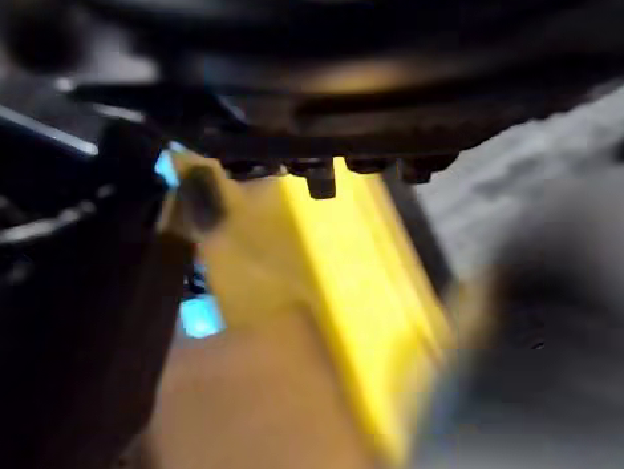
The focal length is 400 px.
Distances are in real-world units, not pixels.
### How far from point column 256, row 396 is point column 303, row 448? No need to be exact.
4 inches

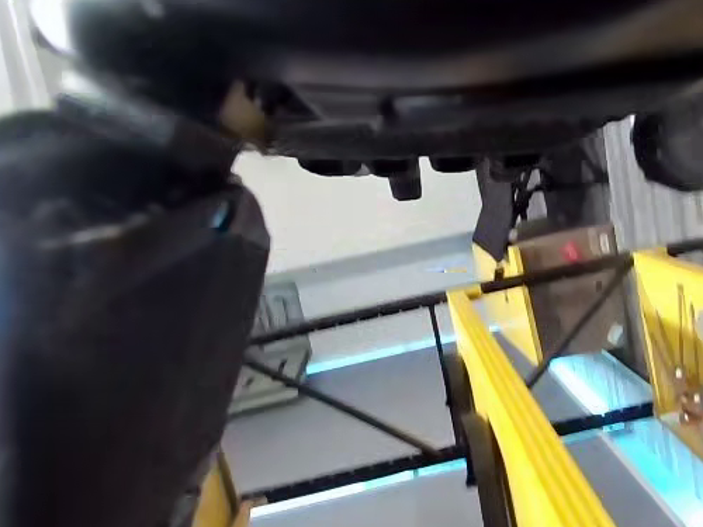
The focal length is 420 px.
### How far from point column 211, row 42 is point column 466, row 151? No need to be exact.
2 inches

